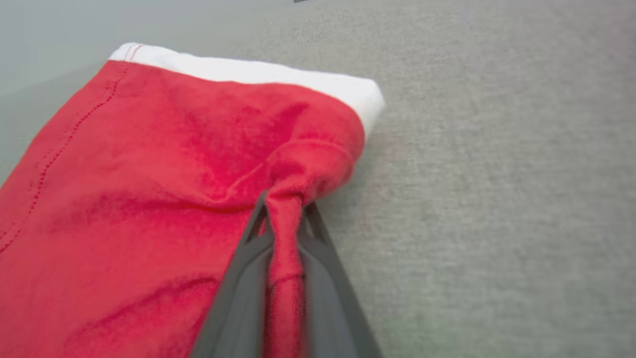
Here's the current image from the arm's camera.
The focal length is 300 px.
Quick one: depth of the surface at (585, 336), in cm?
8.5 cm
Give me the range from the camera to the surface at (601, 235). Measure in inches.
3.9 in
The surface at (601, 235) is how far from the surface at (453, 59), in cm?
10.9 cm
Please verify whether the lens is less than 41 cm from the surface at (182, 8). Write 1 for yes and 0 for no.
0
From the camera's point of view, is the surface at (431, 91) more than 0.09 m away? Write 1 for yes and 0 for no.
1
